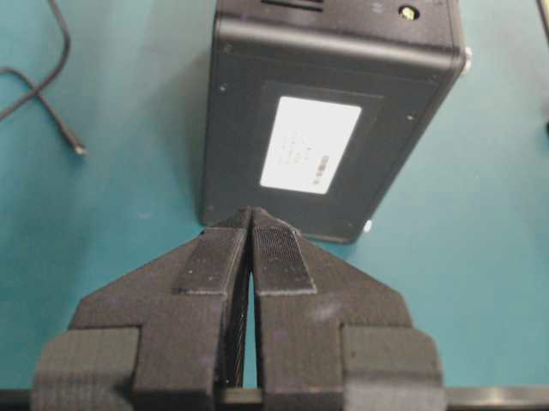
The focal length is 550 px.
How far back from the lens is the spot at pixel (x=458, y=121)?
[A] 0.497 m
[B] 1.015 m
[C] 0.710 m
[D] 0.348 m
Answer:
A
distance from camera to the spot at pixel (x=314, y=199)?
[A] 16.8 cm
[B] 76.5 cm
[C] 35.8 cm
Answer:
C
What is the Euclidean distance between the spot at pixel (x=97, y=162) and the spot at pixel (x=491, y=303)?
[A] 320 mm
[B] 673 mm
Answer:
A
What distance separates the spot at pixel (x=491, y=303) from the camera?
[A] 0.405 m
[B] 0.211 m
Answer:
A
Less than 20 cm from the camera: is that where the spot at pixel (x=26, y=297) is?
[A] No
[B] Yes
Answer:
A
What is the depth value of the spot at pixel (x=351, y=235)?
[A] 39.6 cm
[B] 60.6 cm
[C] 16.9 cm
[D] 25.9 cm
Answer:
A
